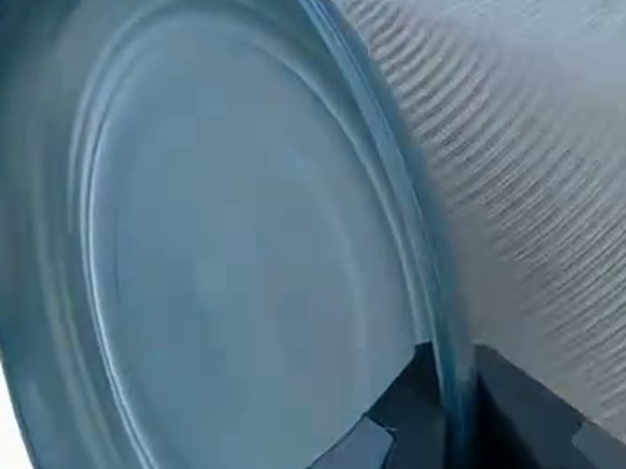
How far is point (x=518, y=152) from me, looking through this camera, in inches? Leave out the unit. 7.3
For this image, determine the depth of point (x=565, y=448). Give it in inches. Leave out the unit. 2.4
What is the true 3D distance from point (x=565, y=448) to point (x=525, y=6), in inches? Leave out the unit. 6.6
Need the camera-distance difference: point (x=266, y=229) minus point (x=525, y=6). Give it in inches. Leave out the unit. -1.8
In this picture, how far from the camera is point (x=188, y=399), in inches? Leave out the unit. 6.6
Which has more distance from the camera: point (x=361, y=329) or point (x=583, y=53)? point (x=583, y=53)
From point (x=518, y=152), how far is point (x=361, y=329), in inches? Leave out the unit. 3.8
